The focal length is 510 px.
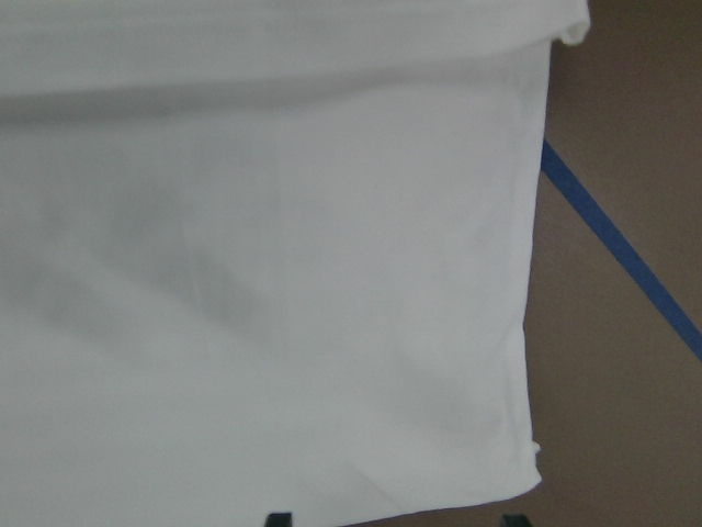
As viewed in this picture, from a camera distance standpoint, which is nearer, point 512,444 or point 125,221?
point 125,221

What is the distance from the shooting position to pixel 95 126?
0.656ft

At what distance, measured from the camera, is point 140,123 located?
202 mm

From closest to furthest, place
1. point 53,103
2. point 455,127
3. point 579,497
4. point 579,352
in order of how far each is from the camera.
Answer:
1. point 53,103
2. point 455,127
3. point 579,352
4. point 579,497

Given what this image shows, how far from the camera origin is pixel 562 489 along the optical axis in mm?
306

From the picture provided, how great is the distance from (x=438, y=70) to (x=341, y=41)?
0.04m

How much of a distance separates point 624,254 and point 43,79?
0.28 meters

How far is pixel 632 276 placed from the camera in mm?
267

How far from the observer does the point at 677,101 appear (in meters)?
0.24

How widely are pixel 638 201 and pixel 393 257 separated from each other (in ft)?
0.42

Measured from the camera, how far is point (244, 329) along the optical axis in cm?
23.9

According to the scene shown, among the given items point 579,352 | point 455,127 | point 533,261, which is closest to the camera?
point 455,127

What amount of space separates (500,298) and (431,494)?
121mm

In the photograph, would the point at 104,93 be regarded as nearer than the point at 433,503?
Yes

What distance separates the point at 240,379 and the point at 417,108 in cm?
15.1

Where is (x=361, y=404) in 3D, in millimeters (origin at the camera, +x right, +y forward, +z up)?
(5, 263, -74)

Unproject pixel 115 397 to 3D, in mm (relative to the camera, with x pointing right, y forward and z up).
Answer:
(-111, 239, -64)

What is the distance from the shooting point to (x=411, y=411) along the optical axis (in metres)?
0.27

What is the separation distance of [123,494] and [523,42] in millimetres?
288

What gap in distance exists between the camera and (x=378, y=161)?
224 mm

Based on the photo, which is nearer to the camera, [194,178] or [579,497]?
[194,178]

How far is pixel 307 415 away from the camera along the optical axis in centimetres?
26.0

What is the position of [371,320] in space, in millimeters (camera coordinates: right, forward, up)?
(9, 249, -28)
